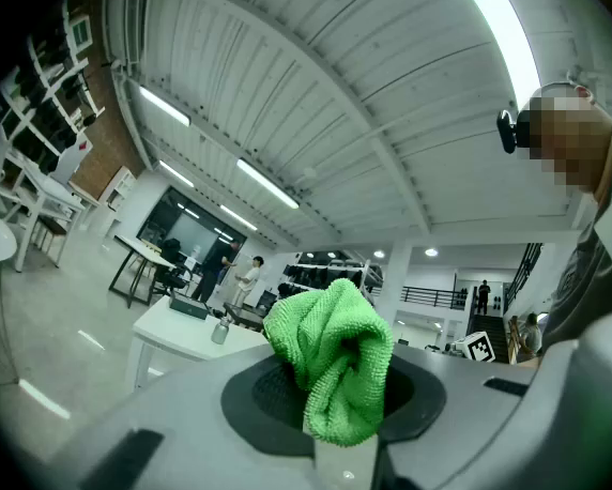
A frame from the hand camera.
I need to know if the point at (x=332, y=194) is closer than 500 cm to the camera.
yes
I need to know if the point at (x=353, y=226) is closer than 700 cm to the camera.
yes
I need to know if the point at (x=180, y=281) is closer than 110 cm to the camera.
no
